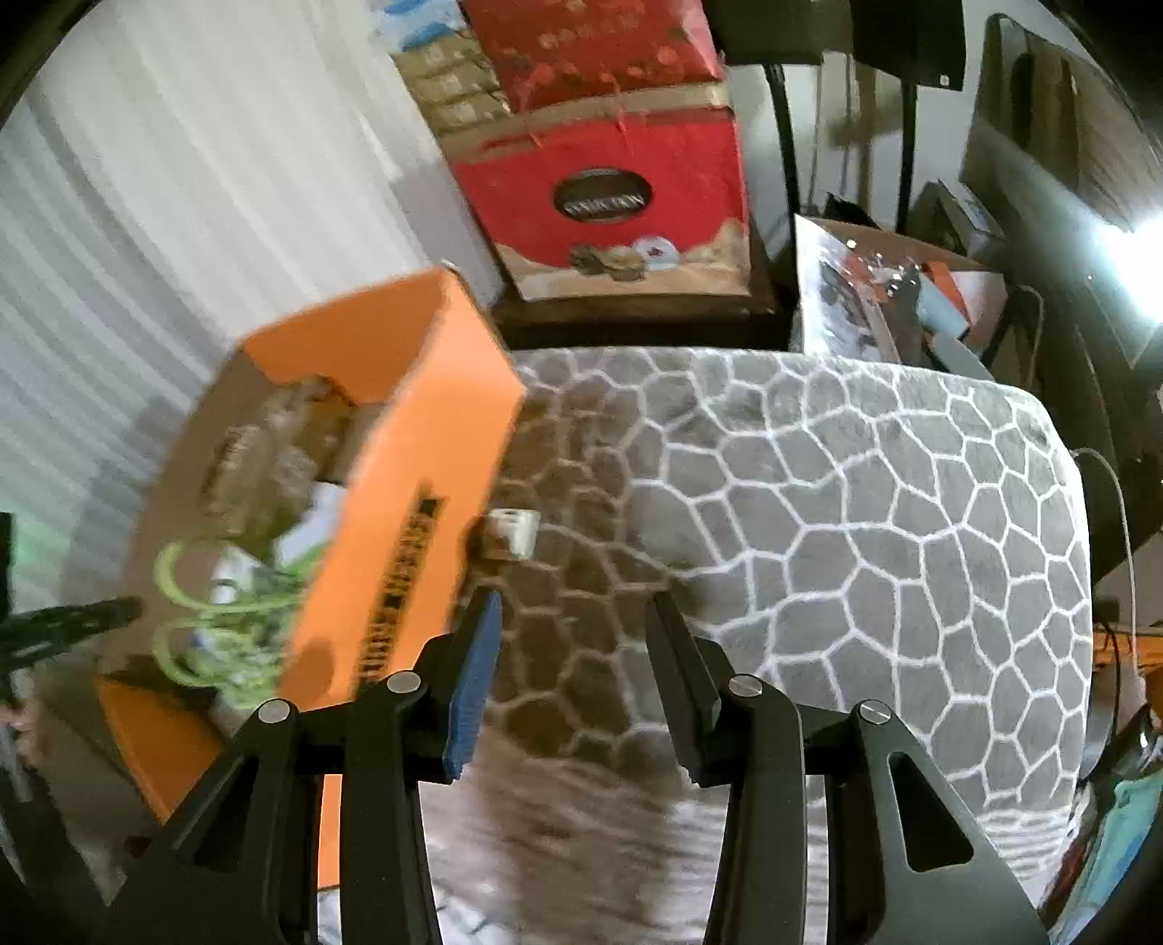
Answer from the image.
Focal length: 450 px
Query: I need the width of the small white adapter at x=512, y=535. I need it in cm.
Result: 2.7 centimetres
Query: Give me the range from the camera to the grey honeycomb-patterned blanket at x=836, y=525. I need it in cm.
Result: 17.7 centimetres
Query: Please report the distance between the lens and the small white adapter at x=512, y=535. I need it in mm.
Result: 218 millimetres
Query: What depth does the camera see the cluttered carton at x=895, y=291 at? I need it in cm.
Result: 41.2 centimetres
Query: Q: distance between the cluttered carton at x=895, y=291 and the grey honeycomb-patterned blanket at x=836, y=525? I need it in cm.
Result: 44.8 centimetres
